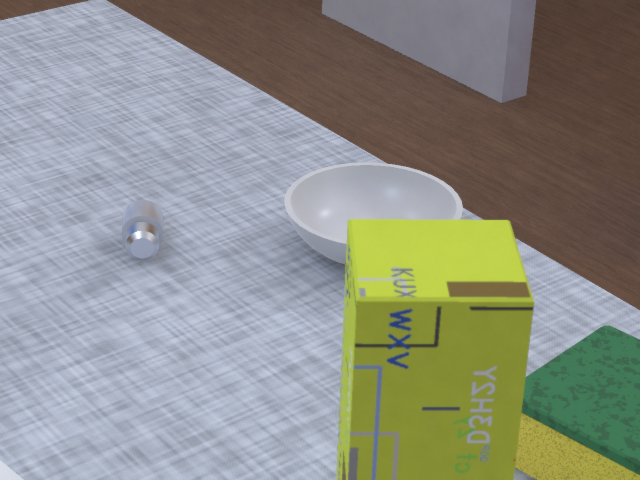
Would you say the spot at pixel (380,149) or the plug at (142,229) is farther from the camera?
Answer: the spot at pixel (380,149)
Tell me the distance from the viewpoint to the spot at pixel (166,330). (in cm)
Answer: approximately 68.7 centimeters
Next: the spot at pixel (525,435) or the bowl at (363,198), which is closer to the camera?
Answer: the spot at pixel (525,435)
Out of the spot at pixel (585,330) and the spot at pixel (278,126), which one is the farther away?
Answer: the spot at pixel (278,126)
